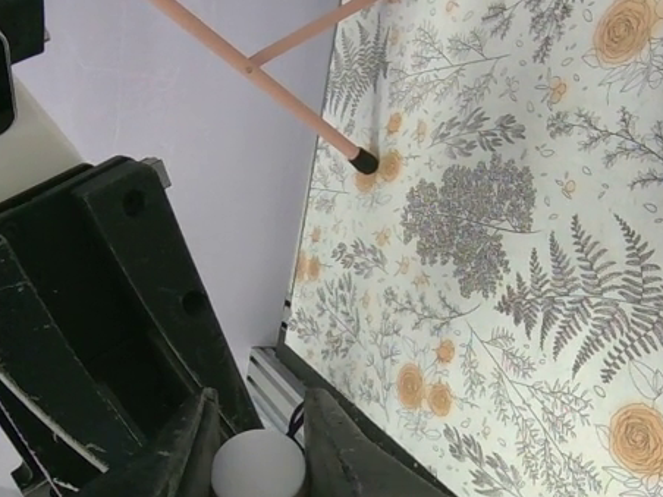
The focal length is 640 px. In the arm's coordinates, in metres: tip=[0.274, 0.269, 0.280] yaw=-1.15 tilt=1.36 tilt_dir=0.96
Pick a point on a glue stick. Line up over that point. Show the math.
Glue stick: at (257, 464)
Where the gripper would land: right of the picture
Error right in the picture ≈ 0.027 m (measured parallel to the ground, though from here the point appears left of the landing spot)
Error up in the picture ≈ -0.012 m
Picture right, in the arm's axes = (cos(yaw), sin(yaw)) = (cos(-1.15), sin(-1.15)) = (0.408, -0.913)
Picture up, in the arm's axes = (-sin(yaw), cos(yaw)) = (0.913, 0.408)
Move = error right × picture right + error up × picture up = 0.027 × (0.408, -0.913) + (-0.012) × (0.913, 0.408) = (0.000, -0.030) m
Goal = tip + move = (0.274, 0.269) + (0.000, -0.030) = (0.274, 0.239) m
Length of the move = √(0.000² + (-0.030)²) = 0.030 m
Lined up already (within 0.02 m)? 0.030 ≥ 0.02, so no
